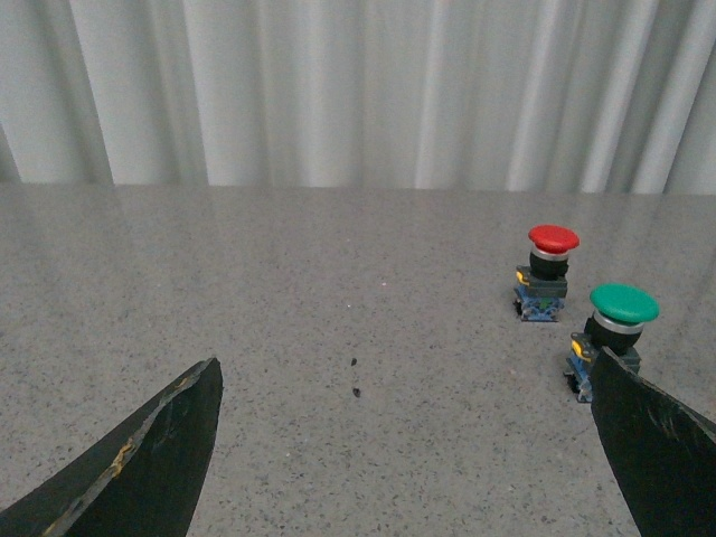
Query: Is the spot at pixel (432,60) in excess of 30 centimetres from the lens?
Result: Yes.
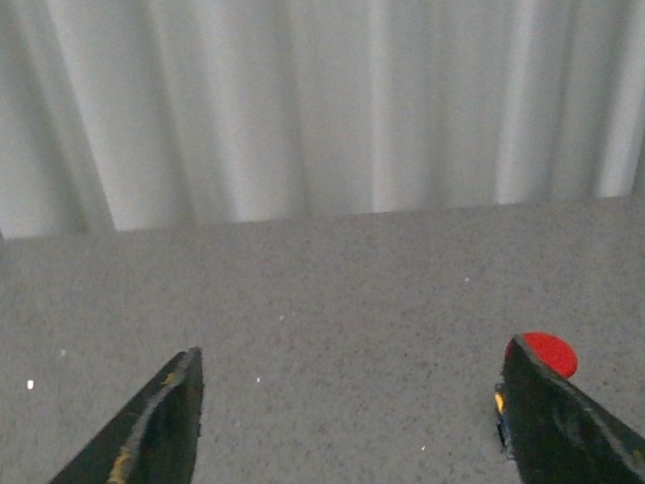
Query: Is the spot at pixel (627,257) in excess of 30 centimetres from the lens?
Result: Yes.
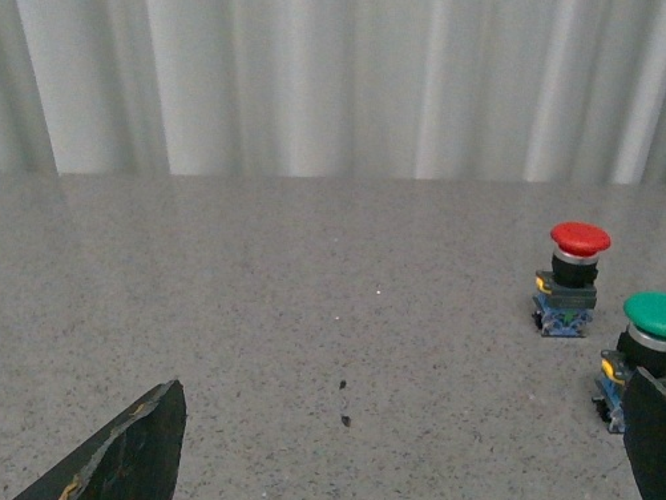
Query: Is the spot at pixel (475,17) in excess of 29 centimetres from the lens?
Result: Yes.
